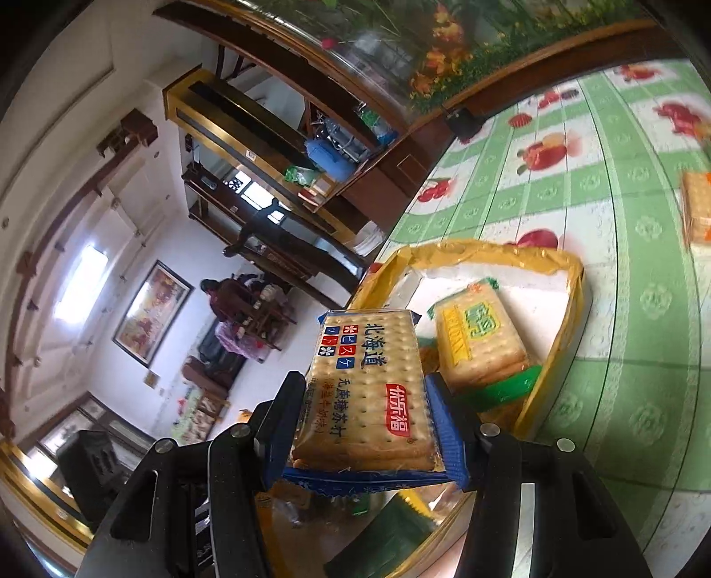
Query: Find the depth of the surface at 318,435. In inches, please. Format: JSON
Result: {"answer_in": 3.6}
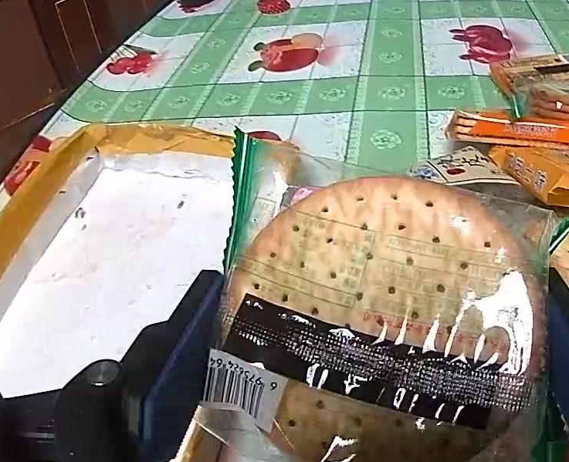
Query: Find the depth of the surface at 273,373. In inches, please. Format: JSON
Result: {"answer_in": 3.9}
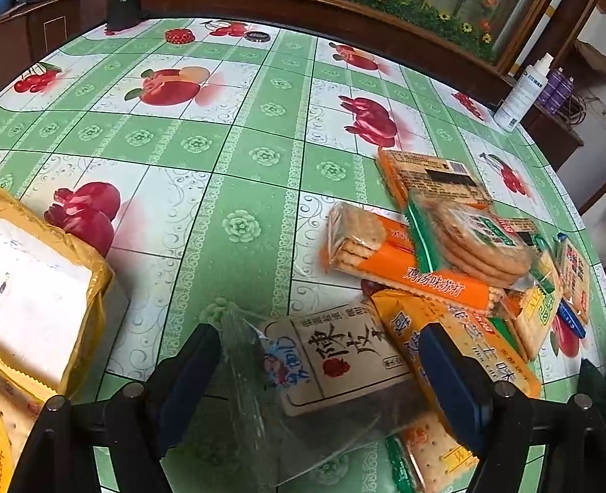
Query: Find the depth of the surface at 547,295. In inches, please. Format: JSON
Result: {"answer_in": 6.8}
